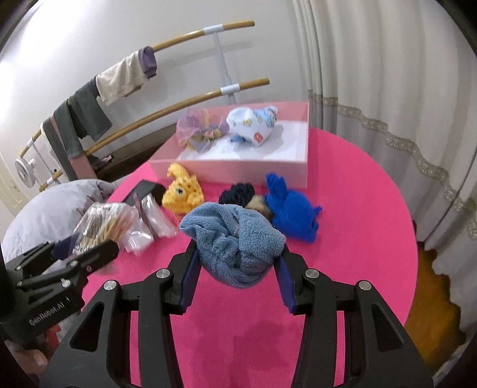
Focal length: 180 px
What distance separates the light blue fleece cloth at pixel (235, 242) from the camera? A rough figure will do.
Roughly 10 centimetres.
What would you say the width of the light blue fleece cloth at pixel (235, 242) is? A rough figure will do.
About 5 centimetres.
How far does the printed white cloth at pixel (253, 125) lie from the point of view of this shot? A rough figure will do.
Close to 30 centimetres.
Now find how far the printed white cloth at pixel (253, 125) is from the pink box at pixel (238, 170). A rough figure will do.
Straight line: 10 centimetres.
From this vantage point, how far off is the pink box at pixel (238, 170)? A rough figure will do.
I'd estimate 26 centimetres.
